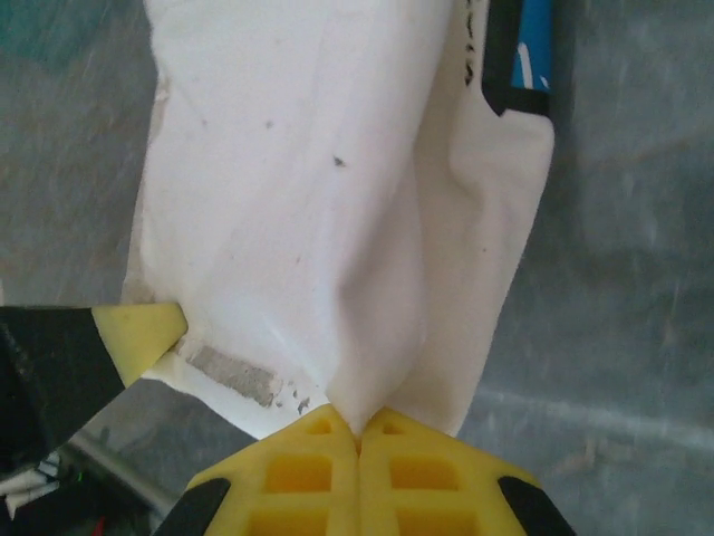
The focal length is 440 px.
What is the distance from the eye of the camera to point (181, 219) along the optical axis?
217 mm

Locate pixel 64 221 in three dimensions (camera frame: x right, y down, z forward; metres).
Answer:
(-0.277, -0.040, 0.402)

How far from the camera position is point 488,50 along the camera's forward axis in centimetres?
11.4

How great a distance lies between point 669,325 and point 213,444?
273 millimetres

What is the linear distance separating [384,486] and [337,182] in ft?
0.174

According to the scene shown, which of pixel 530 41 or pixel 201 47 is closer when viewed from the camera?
pixel 530 41

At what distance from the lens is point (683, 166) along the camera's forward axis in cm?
11.4

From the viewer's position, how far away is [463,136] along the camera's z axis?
0.116m

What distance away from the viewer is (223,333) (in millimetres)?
195

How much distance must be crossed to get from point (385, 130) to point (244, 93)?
5.31 inches

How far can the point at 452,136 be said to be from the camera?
115mm

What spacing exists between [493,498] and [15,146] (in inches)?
22.79

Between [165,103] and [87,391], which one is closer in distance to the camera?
[87,391]

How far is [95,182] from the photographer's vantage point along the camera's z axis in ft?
1.138

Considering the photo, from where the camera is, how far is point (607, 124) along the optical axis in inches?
4.87

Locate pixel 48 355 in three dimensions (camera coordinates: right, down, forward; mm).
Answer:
(-121, 35, 167)

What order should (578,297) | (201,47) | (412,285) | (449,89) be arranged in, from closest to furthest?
(412,285)
(449,89)
(578,297)
(201,47)

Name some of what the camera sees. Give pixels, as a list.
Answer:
- white cloth [301,201]
